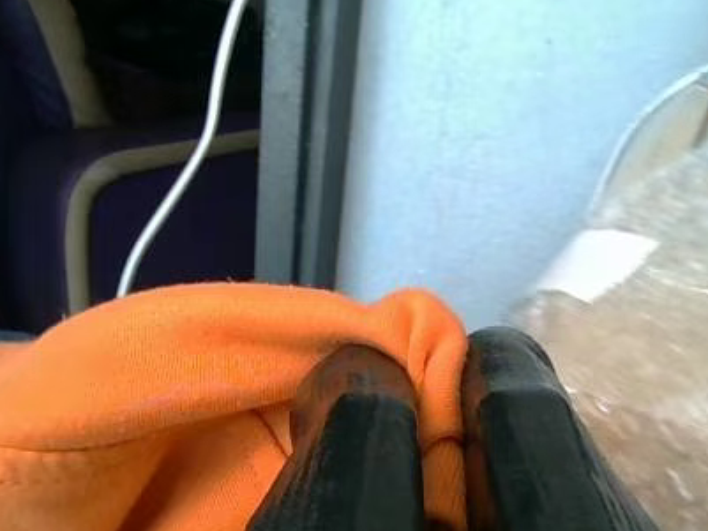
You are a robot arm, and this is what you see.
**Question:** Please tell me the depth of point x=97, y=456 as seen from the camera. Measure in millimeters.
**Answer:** Depth: 91 mm.

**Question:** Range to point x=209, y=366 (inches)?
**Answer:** Point x=209, y=366 sits about 3.6 in away.

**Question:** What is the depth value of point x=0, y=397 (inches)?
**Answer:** Somewhere near 3.6 in.

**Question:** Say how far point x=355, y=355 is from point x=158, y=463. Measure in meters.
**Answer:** About 0.035 m apart.

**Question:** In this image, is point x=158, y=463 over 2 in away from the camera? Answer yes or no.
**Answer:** Yes

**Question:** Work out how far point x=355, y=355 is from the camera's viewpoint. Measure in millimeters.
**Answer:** Looks like 84 mm.

